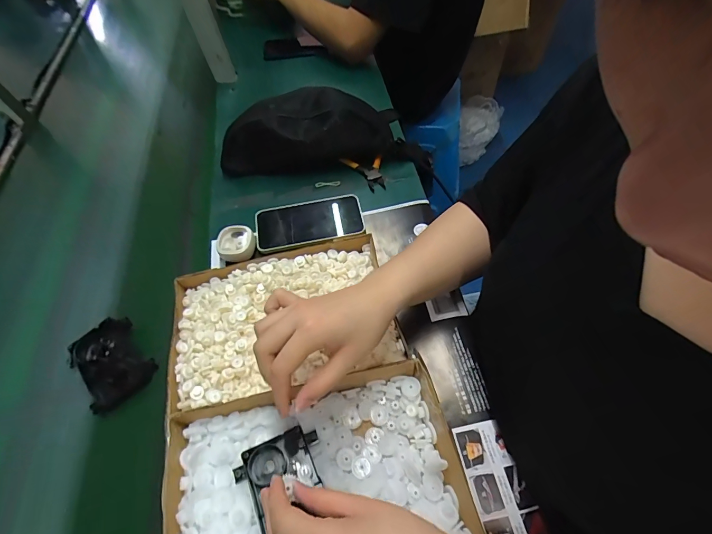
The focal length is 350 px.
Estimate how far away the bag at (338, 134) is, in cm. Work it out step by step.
Edge pixels: (221, 158), (430, 154)
Real span ≈ 35.8 cm
Span in the image = √((430 - 221)² + (158 - 154)²) = 209 px
Depth = focal length · real span / span in the image = 350 · 35.8 / 209 = 60.0 cm
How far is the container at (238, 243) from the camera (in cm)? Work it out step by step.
Edge pixels: (216, 243), (255, 243)
Real span ≈ 5.7 cm
Span in the image = 255 - 216 = 39 px
Depth = focal length · real span / span in the image = 350 · 5.7 / 39 = 51.2 cm
